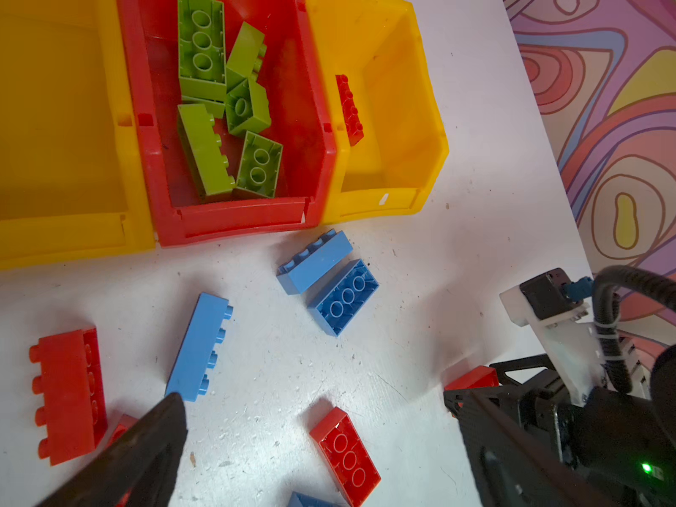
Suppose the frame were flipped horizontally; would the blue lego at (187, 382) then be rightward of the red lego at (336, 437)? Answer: yes
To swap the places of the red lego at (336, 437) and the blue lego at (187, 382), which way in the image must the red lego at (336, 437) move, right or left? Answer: left
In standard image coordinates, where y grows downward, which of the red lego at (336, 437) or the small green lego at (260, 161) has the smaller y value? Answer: the small green lego
